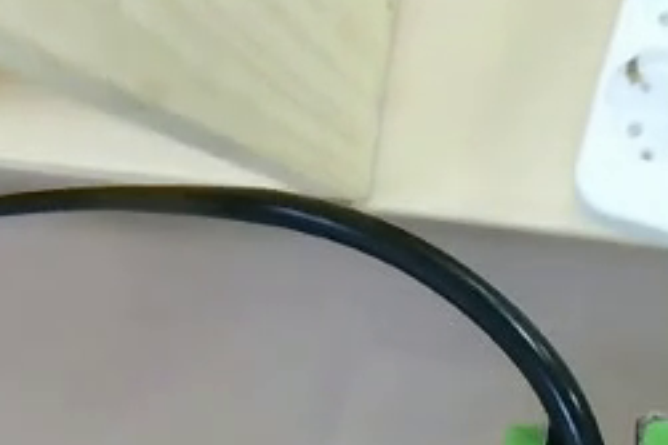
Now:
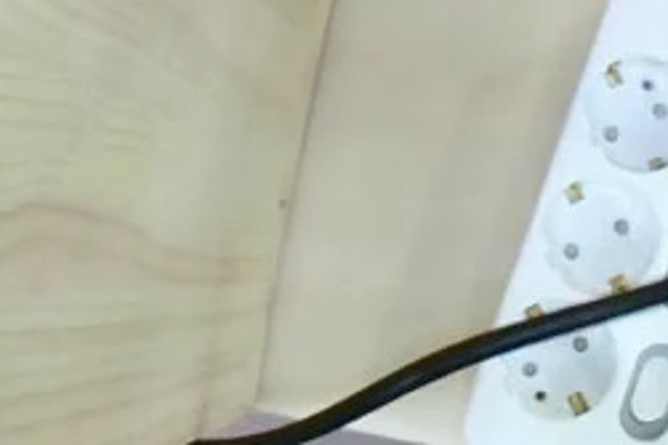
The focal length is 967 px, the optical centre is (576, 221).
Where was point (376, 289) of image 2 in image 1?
[481, 80]
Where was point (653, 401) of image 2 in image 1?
out of view
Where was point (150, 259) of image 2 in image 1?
out of view
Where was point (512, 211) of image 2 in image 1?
[606, 1]
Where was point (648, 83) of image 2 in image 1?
out of view
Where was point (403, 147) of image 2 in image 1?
out of view
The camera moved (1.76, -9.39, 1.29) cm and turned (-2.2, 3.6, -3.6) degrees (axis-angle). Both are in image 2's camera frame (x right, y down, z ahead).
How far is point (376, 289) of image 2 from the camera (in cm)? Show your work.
In image 1: (481, 80)
Lens distortion: small
Without the rotation = (481, 80) rotated by (2.2, -3.6, 3.6) degrees = (429, 33)
Parallax in y = 33 - 289 = -256 px
Pixels from centre = 33 - 221 = -188 px
Depth = (focal length × move down - pixels from centre × move ahead) / parallax = (967 × (-9.39) - (-188) × 1.29) / (-256) = (-9080.13 - (-242.52)) / (-256) = -8837.61 / (-256) = 34.5 cm
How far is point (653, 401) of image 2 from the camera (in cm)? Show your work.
In image 1: out of view, so can't triangulate
Depth by eye ≈ 30.5 cm
